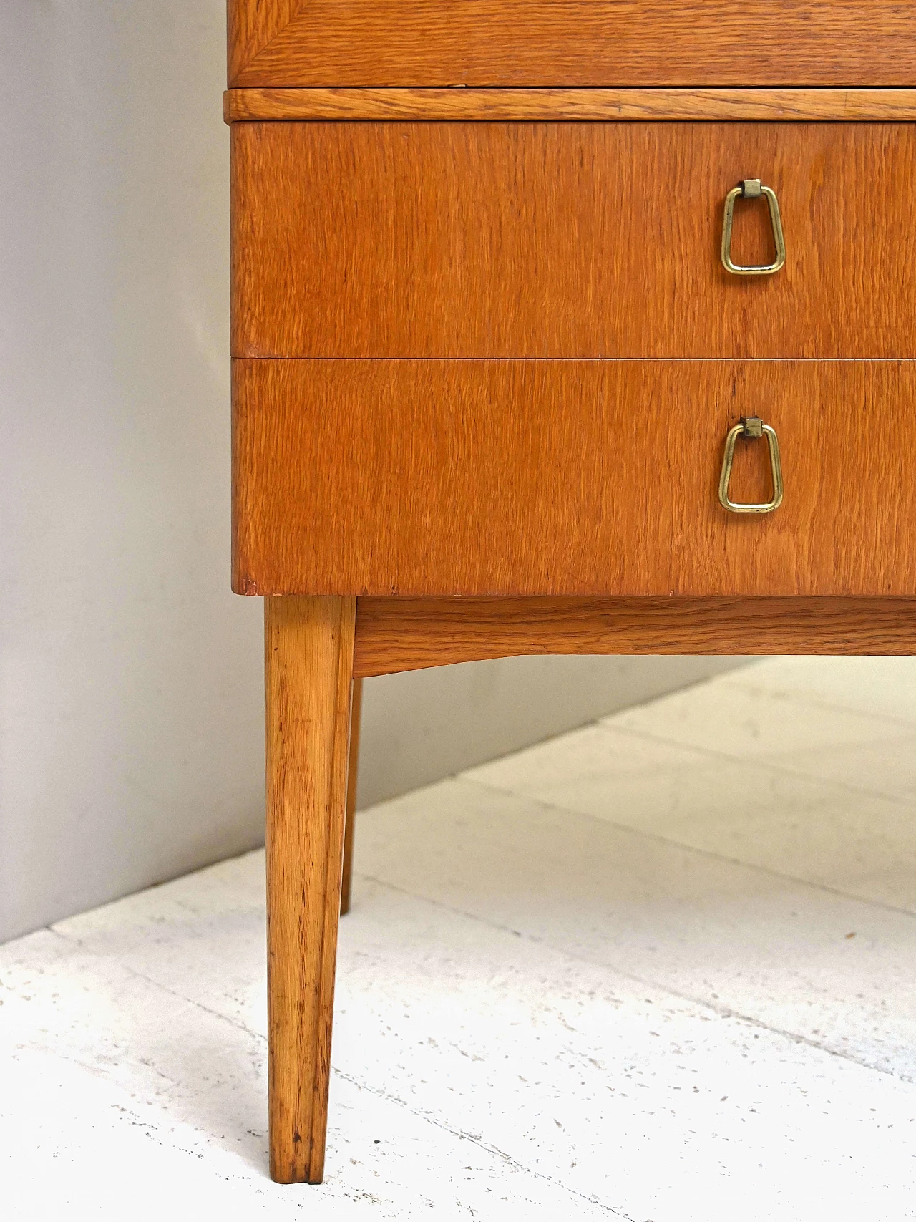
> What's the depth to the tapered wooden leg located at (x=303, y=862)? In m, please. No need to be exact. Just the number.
1.17
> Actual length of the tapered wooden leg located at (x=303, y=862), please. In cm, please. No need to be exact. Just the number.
32
